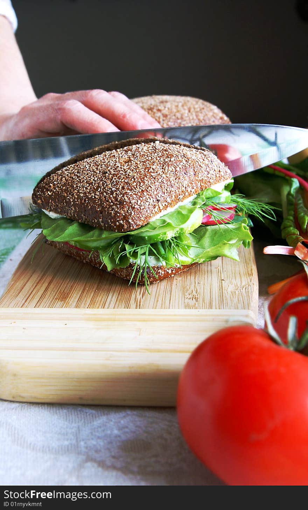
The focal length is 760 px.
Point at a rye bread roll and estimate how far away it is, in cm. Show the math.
Location: (127, 182)
Endpoints: (32, 199), (223, 164)
Size in the image = √((223 - 32)² + (199 - 164)²) = 194 px
Real size ≈ 10.6 cm
Distance = focal length · real size / size in the image = 760 · 10.6 / 194 = 41.5 cm
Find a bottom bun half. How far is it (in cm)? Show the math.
Location: (119, 270)
Endpoints: (46, 241), (195, 265)
Size in the image = √((195 - 46)² + (265 - 241)²) = 151 px
Real size ≈ 8.2 cm
Distance = focal length · real size / size in the image = 760 · 8.2 / 151 = 41.3 cm
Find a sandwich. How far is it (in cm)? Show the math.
Location: (142, 209)
Endpoints: (34, 203), (258, 213)
Size in the image = √((258 - 34)² + (213 - 203)²) = 224 px
Real size ≈ 12.2 cm
Distance = focal length · real size / size in the image = 760 · 12.2 / 224 = 41.4 cm
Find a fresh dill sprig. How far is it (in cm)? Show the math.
Location: (240, 208)
Endpoints: (201, 206), (275, 208)
Size in the image = √((275 - 201)² + (208 - 206)²) = 74 px
Real size ≈ 4.5 cm
Distance = focal length · real size / size in the image = 760 · 4.5 / 74 = 46.2 cm
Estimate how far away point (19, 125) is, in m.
0.526
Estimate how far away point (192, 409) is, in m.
0.288
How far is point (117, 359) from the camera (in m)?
0.345
